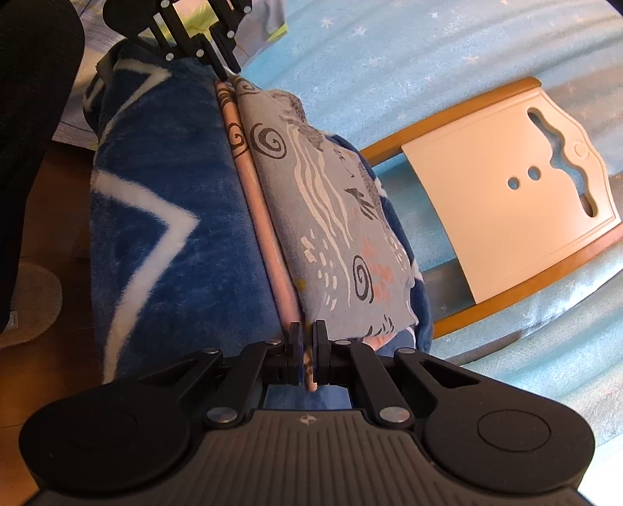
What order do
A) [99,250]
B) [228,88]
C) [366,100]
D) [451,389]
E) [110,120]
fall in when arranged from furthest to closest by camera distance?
[366,100]
[228,88]
[110,120]
[99,250]
[451,389]

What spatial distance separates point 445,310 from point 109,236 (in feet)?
1.662

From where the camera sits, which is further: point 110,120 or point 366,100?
point 366,100

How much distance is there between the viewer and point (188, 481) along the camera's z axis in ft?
0.120

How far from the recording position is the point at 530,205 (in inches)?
17.84

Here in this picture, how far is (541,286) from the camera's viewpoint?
388 mm

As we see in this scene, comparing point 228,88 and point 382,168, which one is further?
point 382,168

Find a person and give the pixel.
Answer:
(27, 117)

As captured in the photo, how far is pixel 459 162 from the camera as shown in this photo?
0.509 m

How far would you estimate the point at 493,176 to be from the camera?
0.483 m

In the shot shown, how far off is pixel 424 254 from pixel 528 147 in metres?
0.343

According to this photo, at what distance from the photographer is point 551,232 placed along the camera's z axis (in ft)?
1.426

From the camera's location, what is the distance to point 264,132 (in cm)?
20.1

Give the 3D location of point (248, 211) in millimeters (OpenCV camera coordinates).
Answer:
(-40, -36, 182)

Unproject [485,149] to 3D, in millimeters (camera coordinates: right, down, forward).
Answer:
(360, -244, 486)

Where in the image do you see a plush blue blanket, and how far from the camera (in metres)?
[168,218], 0.141 metres

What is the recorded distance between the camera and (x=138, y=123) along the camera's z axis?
152mm

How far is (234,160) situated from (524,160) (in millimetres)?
580
